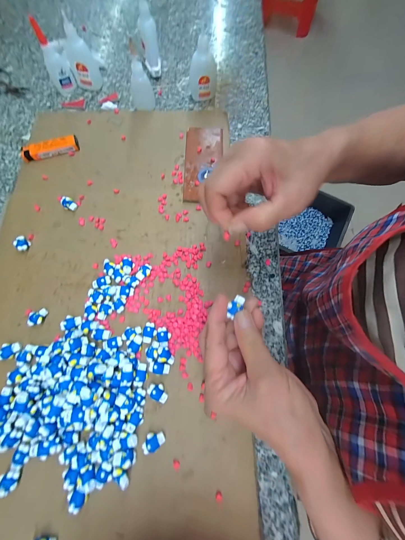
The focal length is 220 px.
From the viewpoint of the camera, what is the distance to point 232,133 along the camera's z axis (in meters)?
0.360

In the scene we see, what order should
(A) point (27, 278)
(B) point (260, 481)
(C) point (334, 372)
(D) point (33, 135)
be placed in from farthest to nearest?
(D) point (33, 135) > (A) point (27, 278) > (B) point (260, 481) > (C) point (334, 372)

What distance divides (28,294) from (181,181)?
249 millimetres

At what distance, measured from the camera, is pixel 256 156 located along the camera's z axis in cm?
16.6

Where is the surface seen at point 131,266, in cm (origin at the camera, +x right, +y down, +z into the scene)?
(-8.8, -0.4, 27.1)

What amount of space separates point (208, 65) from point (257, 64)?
0.443 ft

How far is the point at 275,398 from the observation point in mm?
151

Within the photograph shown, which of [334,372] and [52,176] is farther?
[52,176]

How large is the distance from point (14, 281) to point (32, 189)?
13.9cm

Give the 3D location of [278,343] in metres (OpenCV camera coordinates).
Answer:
(0.090, 0.087, 0.256)

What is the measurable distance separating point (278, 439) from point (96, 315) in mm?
214

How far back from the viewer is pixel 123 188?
0.317 metres

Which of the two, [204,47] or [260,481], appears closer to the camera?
[260,481]

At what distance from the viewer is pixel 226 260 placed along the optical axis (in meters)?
0.285

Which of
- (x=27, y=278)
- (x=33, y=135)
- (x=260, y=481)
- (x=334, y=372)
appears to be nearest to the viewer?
(x=334, y=372)

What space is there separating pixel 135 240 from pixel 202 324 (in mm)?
142

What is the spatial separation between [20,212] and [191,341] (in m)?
0.297

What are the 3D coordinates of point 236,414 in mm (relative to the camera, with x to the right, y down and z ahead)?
(26, 110, 166)

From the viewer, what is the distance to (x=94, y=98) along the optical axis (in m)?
0.382

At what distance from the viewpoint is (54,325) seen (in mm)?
256

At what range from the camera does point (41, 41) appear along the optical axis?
0.329 meters

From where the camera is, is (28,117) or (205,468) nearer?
(205,468)

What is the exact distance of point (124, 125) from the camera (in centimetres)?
35.7
